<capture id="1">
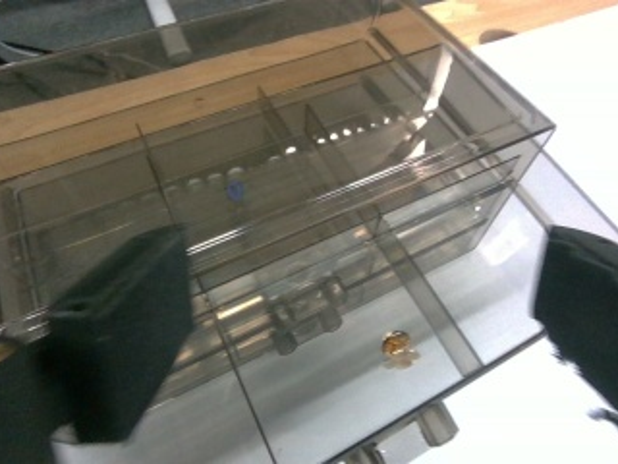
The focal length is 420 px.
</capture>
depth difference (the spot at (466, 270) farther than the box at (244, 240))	11 centimeters
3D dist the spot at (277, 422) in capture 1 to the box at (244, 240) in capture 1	11 centimeters
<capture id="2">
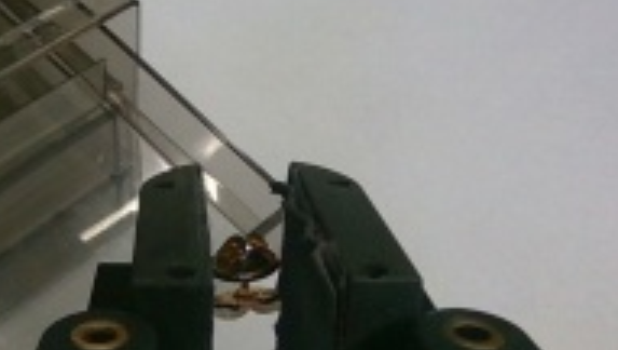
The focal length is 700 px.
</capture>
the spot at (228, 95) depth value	30 centimeters
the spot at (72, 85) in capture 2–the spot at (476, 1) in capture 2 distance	24 centimeters
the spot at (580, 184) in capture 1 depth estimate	29 centimeters
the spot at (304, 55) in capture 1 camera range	24 centimeters
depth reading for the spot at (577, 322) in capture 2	27 centimeters
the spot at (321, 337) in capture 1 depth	23 centimeters
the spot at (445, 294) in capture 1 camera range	24 centimeters
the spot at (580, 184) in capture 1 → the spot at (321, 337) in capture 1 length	21 centimeters
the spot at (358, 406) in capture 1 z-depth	21 centimeters
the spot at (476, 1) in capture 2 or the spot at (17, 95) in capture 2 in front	the spot at (17, 95) in capture 2
